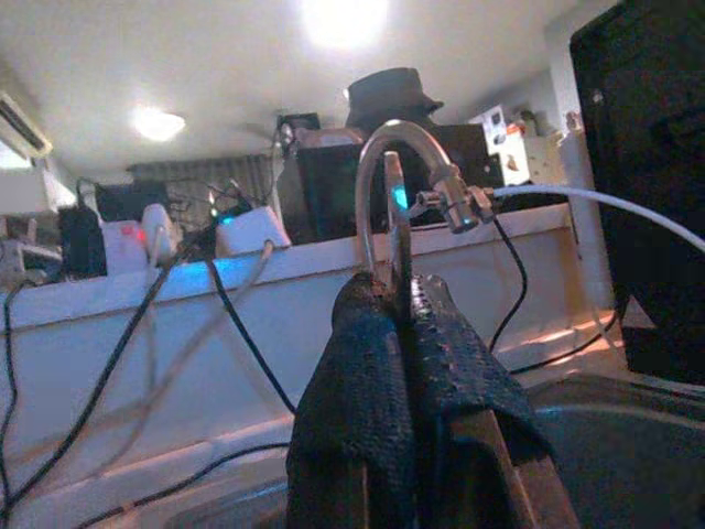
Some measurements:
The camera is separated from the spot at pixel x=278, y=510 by 41.2 centimetres.
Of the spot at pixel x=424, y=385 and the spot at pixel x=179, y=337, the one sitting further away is the spot at pixel x=179, y=337.
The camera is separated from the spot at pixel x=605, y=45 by 50.3 centimetres.
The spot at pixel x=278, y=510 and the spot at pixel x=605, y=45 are 60.2 centimetres apart.
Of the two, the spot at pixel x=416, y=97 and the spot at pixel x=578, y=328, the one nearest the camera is the spot at pixel x=578, y=328.
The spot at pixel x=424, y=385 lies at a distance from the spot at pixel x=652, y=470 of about 54.1 centimetres.
